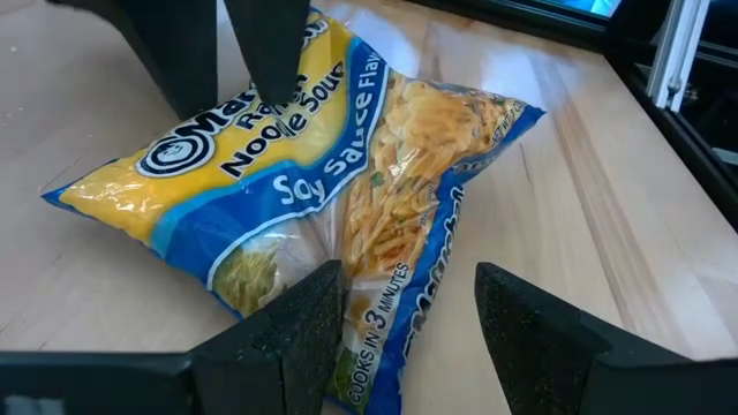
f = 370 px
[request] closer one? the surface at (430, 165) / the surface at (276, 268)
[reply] the surface at (276, 268)
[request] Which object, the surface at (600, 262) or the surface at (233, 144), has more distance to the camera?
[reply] the surface at (600, 262)
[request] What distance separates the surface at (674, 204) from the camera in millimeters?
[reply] around 247 millimetres
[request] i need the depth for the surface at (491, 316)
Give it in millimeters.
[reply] around 93 millimetres
